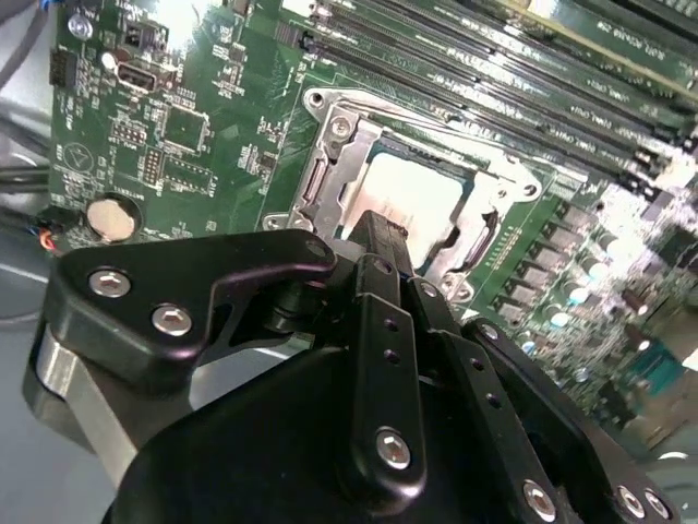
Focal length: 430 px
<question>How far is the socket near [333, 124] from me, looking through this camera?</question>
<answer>16.5 centimeters</answer>
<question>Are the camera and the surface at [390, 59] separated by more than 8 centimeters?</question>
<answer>yes</answer>
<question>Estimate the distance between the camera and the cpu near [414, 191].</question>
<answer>17.5 centimeters</answer>
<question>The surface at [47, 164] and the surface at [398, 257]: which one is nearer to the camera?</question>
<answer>the surface at [398, 257]</answer>
